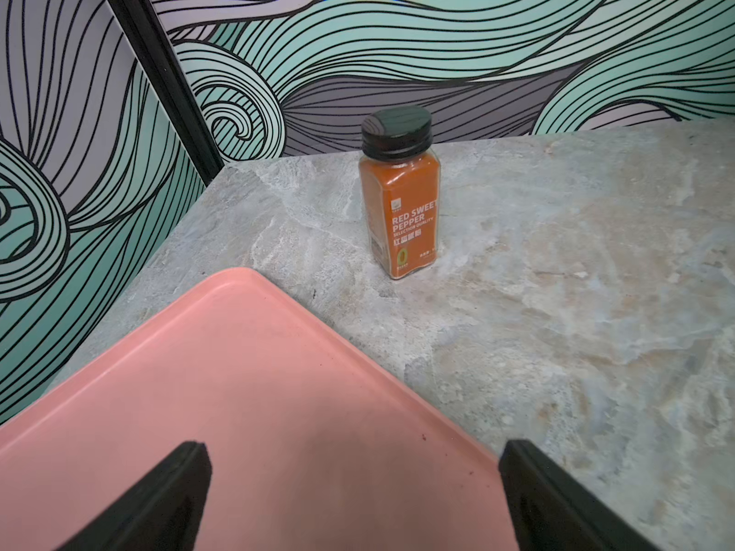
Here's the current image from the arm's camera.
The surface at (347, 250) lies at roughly 27.2cm from the camera.
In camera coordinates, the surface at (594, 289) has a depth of 21.4cm.
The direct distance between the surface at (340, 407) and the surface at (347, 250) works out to 13.0cm.
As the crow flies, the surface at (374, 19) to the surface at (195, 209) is 28.1cm.
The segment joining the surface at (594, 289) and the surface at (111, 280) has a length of 44.6cm.
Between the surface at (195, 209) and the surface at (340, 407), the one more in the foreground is the surface at (340, 407).
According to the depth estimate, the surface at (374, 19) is 32.7cm from the camera.
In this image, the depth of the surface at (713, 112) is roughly 34.0cm.
